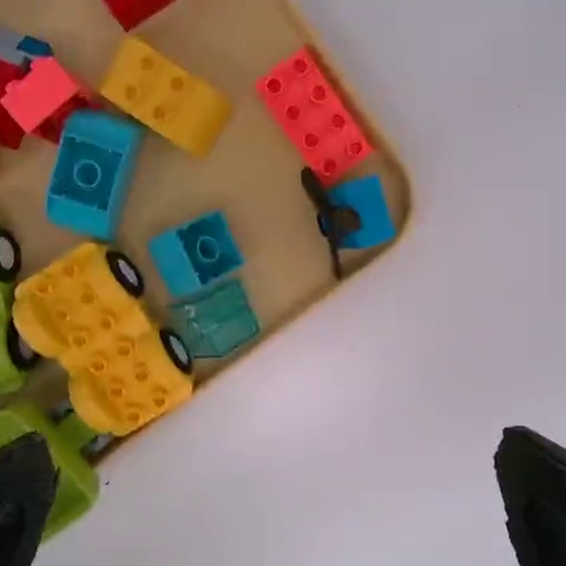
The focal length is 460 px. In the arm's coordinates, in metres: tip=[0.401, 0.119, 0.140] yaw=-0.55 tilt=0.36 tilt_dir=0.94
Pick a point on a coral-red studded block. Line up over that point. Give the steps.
Coral-red studded block: pixel (297, 93)
Going straight down, the gripper lands at: (267, 320)
Error right in the picture ≈ 0.016 m
Error up in the picture ≈ 0.119 m
Picture right, in the arm's axes = (cos(yaw), sin(yaw)) = (cos(-0.55), sin(-0.55)) = (0.853, -0.523)
Picture up, in the arm's axes = (-sin(yaw), cos(yaw)) = (0.523, 0.853)
Move = error right * picture right + error up * picture up = 0.016 * (0.853, -0.523) + 0.119 * (0.523, 0.853) = (0.076, 0.093) m
Target = tip + move = (0.401, 0.119) + (0.076, 0.093) = (0.477, 0.212) m
Distance to move = sqrt(0.076^2 + 0.093^2) = 0.120 m
Lined up before moving (within 0.02 m)? 0.120 >= 0.02, so no
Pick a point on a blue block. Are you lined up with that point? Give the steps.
Blue block: pixel (96, 164)
Going straight down, the gripper lands at: (267, 320)
Error right in the picture ≈ -0.084 m
Error up in the picture ≈ 0.082 m
Picture right, in the arm's axes = (cos(yaw), sin(yaw)) = (cos(-0.55), sin(-0.55)) = (0.853, -0.523)
Picture up, in the arm's axes = (-sin(yaw), cos(yaw)) = (0.523, 0.853)
Move = error right * picture right + error up * picture up = -0.084 * (0.853, -0.523) + 0.082 * (0.523, 0.853) = (-0.029, 0.114) m
Target = tip + move = (0.401, 0.119) + (-0.029, 0.114) = (0.372, 0.233) m
Distance to move = sqrt((-0.029)^2 + 0.114^2) = 0.118 m
Lined up (within 0.02 m)? 0.118 >= 0.02, so no
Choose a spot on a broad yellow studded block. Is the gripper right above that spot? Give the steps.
Broad yellow studded block: pixel (175, 103)
Going straight down, the gripper lands at: (267, 320)
Error right in the picture ≈ -0.045 m
Error up in the picture ≈ 0.112 m
Picture right, in the arm's axes = (cos(yaw), sin(yaw)) = (cos(-0.55), sin(-0.55)) = (0.853, -0.523)
Picture up, in the arm's axes = (-sin(yaw), cos(yaw)) = (0.523, 0.853)
Move = error right * picture right + error up * picture up = -0.045 * (0.853, -0.523) + 0.112 * (0.523, 0.853) = (0.020, 0.119) m
Target = tip + move = (0.401, 0.119) + (0.020, 0.119) = (0.421, 0.238) m
Distance to move = sqrt(0.020^2 + 0.119^2) = 0.121 m
Lined up (within 0.02 m)? 0.121 >= 0.02, so no
